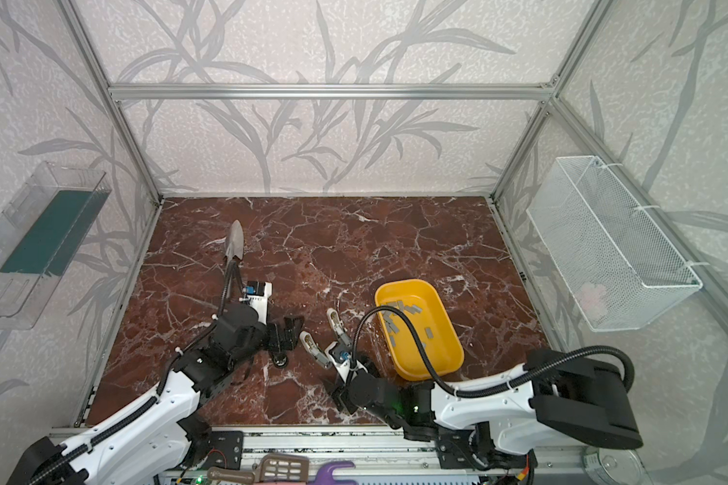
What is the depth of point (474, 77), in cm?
96.1
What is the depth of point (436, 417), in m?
0.576
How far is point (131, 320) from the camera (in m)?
0.950
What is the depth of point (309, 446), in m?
0.769
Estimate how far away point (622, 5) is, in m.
0.781
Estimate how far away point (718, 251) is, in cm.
60.6
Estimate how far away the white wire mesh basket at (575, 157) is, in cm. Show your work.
Edge pixels: (554, 159), (596, 155)
Real size ~ 10.0 cm
Size in pixels = sqrt((596 - 554)**2 + (159 - 155)**2) = 42 px
Focal length ~ 360 px
Distance = focal length * real size / size in pixels = 360 * 10.0 / 42 = 85.7 cm
